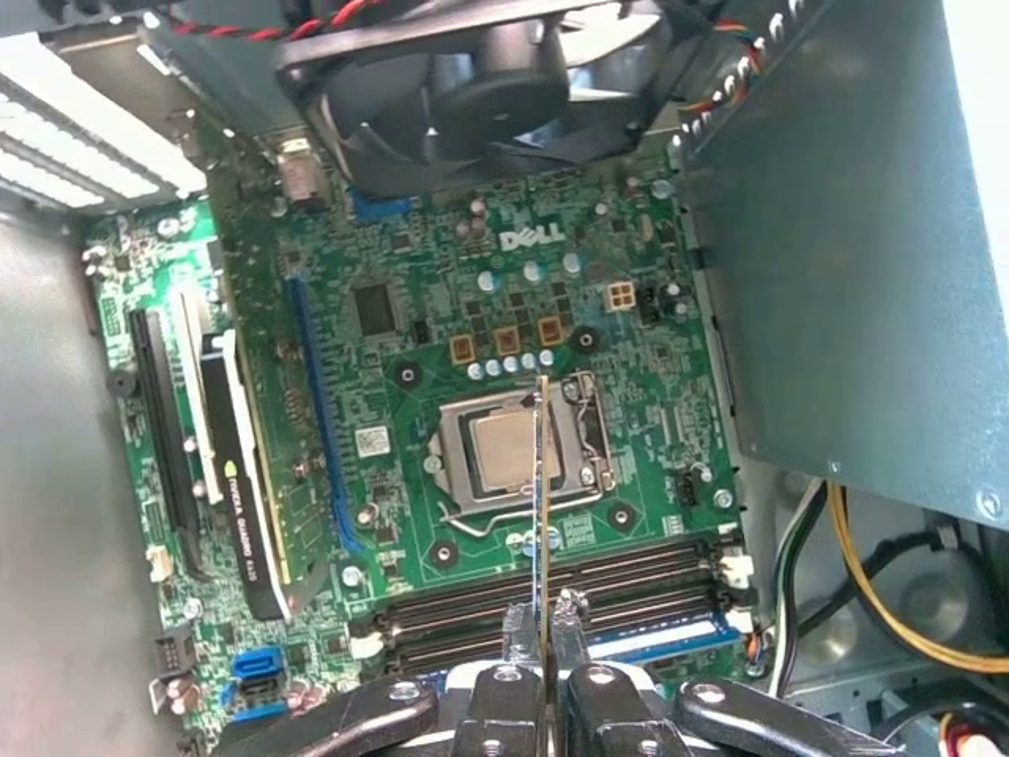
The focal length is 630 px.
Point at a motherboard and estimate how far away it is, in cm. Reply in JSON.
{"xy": [327, 350], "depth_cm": 25.8}
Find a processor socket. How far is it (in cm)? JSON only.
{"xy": [481, 442], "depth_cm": 25.3}
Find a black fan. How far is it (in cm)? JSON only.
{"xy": [443, 93], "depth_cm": 15.0}
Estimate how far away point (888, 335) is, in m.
0.158
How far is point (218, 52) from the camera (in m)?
0.164
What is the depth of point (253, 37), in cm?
12.3
